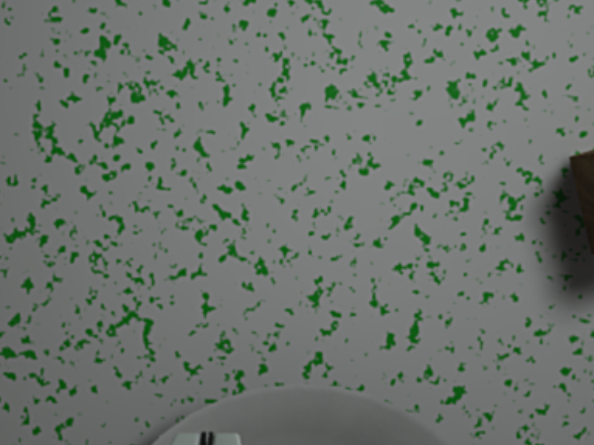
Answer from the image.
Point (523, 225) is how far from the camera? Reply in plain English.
That's 0.253 m.
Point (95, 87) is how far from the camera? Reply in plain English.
That's 0.235 m.
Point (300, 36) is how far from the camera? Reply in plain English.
That's 0.241 m.
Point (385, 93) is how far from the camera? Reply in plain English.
That's 0.245 m.
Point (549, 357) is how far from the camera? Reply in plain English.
That's 0.257 m.
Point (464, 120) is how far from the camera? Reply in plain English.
That's 0.249 m.
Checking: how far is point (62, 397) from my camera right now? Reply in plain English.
Depth: 0.239 m.
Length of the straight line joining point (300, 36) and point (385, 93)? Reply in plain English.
That's roughly 0.042 m.
